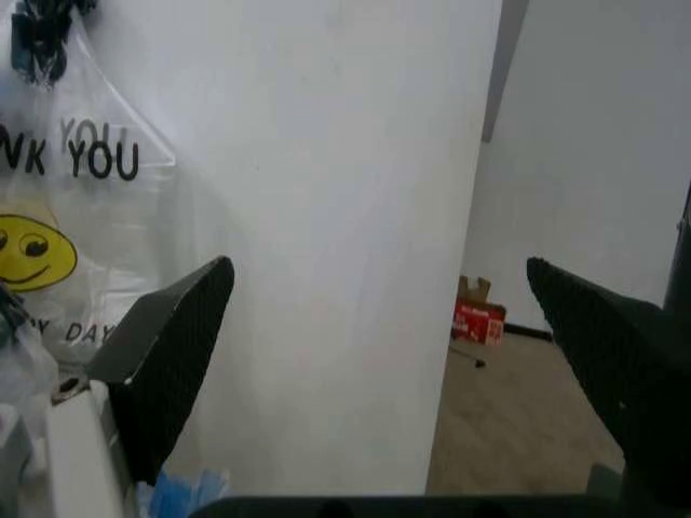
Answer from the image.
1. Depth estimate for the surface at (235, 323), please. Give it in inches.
I'd estimate 16.9 in.
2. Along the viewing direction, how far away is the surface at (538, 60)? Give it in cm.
The camera is 207.4 cm from the surface at (538, 60).
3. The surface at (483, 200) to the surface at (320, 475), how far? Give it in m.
Roughly 2.058 m in a straight line.
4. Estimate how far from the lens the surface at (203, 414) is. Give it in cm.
43.7 cm.
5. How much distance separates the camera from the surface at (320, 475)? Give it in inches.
That's 17.7 in.
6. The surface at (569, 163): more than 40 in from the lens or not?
Yep.
